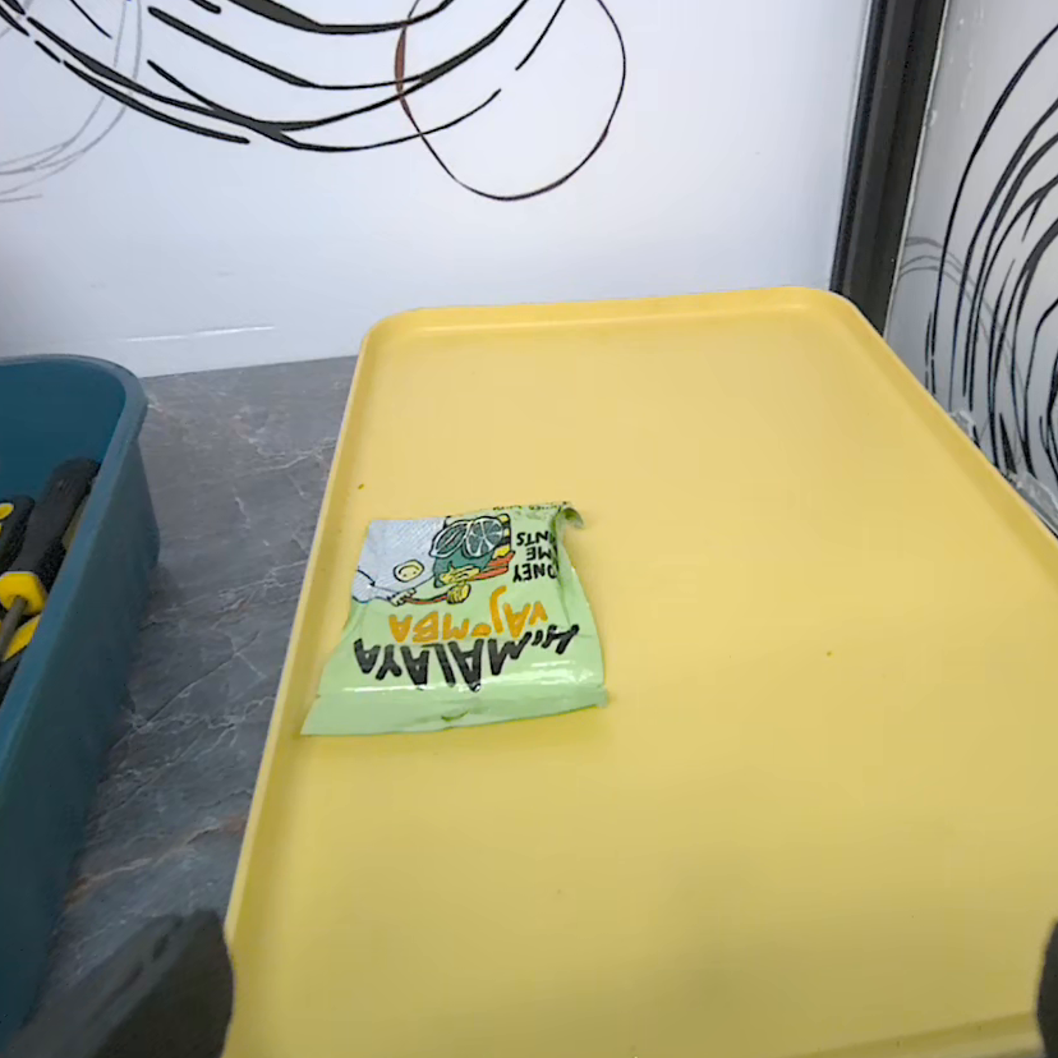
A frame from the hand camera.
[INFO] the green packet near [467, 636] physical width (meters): 0.082
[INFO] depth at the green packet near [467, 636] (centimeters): 28.6
